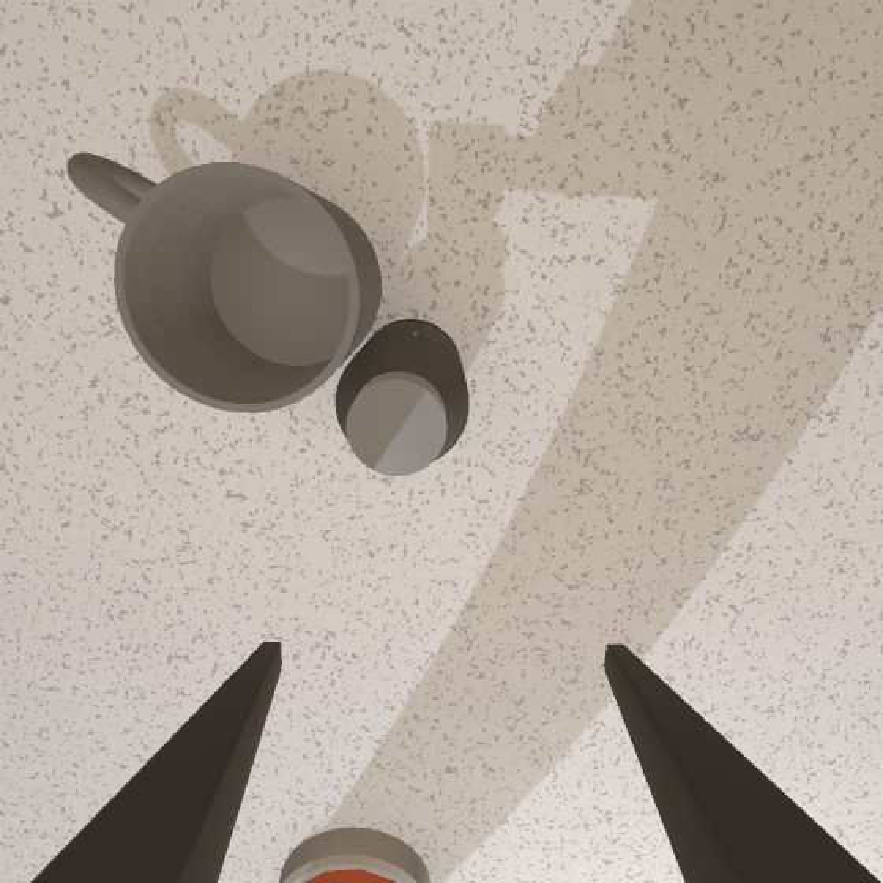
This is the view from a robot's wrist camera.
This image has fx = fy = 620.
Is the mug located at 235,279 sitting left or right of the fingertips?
Left
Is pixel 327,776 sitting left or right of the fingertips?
Left
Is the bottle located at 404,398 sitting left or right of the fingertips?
Left
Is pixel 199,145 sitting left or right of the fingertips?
Left
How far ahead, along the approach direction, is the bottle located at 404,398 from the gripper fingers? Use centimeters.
Approximately 4.8 cm
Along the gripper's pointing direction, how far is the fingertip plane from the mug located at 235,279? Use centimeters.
Approximately 14.7 cm
